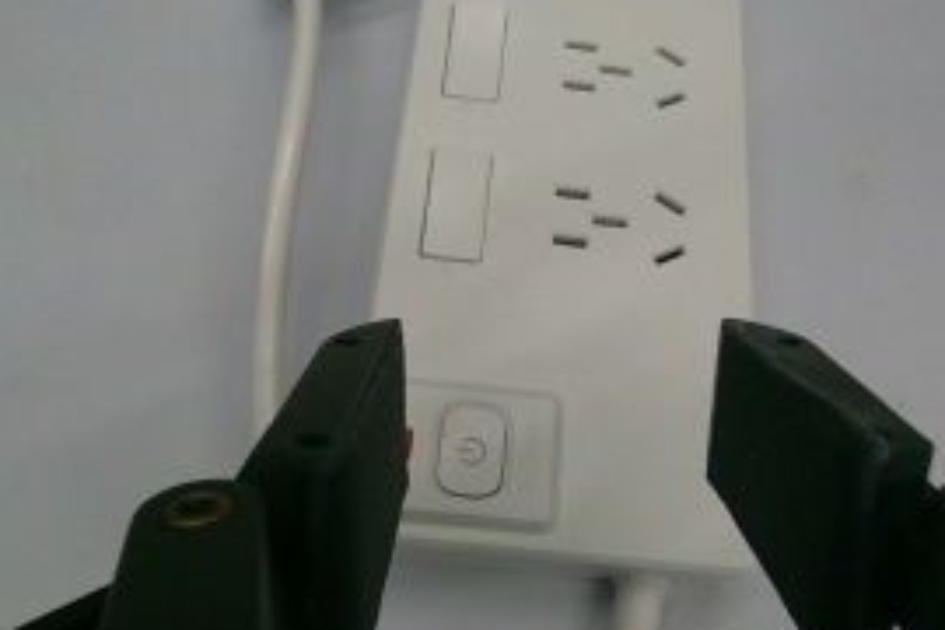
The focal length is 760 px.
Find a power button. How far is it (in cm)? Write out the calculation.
Location: (470, 449)
Endpoints: (467, 498), (477, 408)
Span in pixels = √((477 - 467)² + (498 - 408)²) = 91 px
True span ≈ 1.8 cm
Depth = focal length × true span / span in pixels = 760 × 1.8 / 91 = 15.0 cm
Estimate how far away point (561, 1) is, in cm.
19.5
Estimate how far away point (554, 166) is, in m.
0.178
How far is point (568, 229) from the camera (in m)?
0.173
